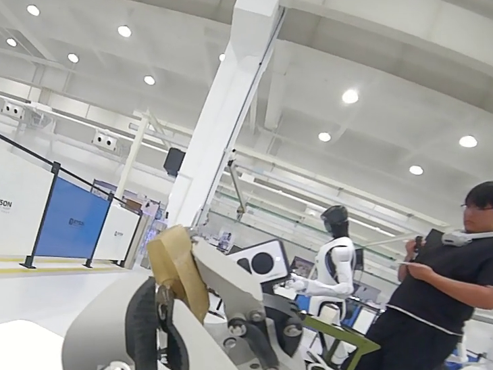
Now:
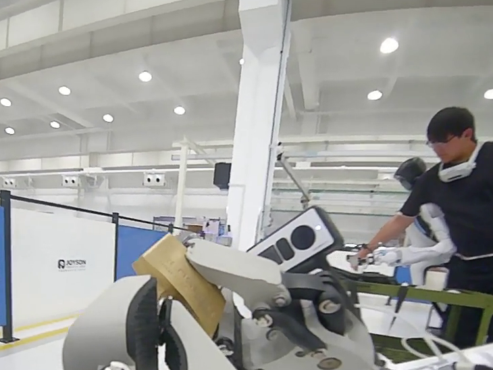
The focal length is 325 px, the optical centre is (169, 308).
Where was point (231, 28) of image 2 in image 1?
[221, 20]
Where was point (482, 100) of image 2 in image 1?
[407, 173]
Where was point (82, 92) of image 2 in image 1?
[52, 19]
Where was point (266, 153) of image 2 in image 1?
[219, 155]
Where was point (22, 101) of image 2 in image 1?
out of view
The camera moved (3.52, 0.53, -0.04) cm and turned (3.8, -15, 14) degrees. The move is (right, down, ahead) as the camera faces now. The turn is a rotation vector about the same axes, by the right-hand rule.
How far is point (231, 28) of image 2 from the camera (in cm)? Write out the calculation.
Same point in image 1: (221, 20)
Lens distortion: too large to triangulate
Depth by eye ≈ 400.3 cm
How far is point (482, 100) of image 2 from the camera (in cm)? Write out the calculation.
Same point in image 1: (407, 173)
Lens distortion: too large to triangulate
Depth by eye ≈ 452.2 cm
